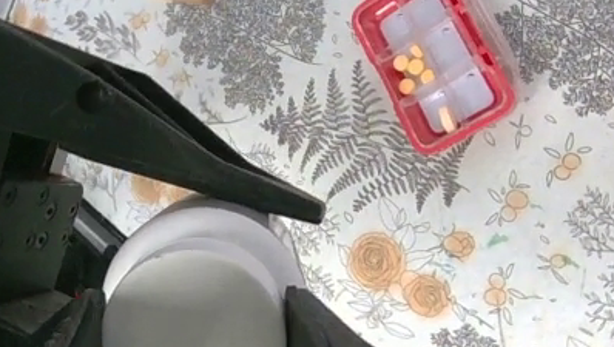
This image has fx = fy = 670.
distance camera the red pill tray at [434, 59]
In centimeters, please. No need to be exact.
45 centimeters.

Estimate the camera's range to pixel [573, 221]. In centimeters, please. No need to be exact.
41 centimeters.

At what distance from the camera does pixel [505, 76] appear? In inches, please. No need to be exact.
17 inches.

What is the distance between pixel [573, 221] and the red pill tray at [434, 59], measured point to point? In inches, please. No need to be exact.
5 inches.

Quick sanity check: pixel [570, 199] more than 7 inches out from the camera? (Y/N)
Y.

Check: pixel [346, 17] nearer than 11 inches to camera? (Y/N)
N.

